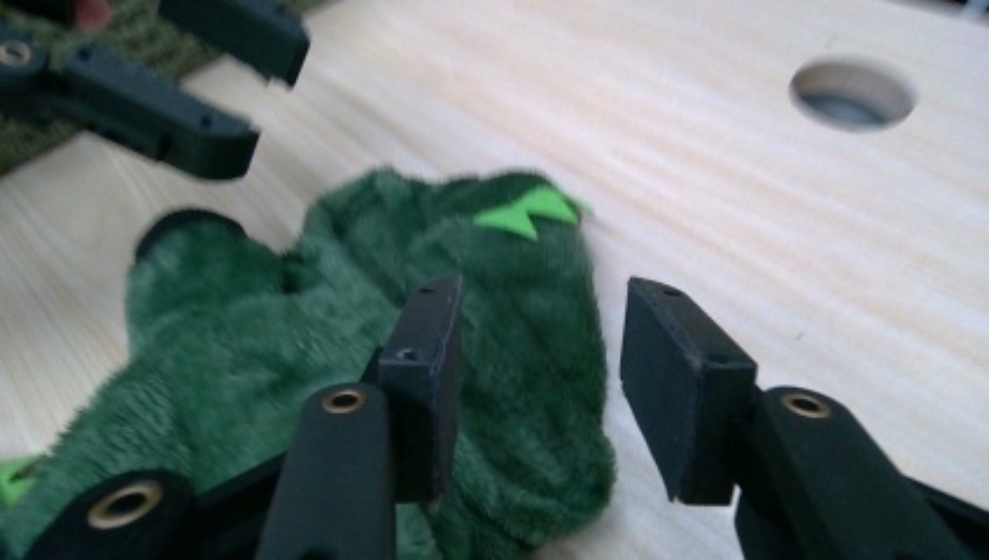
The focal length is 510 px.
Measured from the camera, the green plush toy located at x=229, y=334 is 14.0 cm away.
